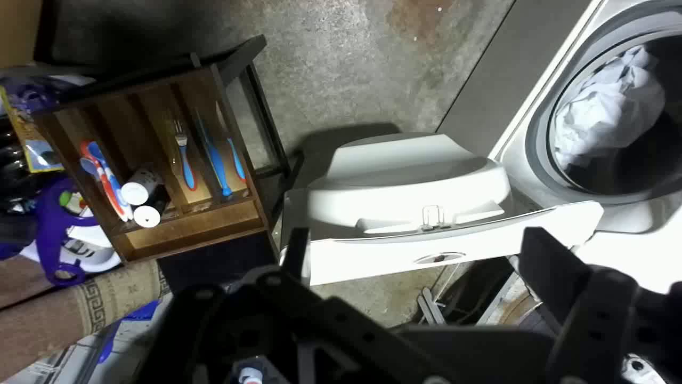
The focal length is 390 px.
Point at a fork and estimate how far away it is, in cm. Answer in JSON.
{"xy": [181, 137], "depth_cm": 67.4}
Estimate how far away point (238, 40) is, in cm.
127.2
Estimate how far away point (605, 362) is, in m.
0.076
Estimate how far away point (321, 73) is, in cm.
133.9
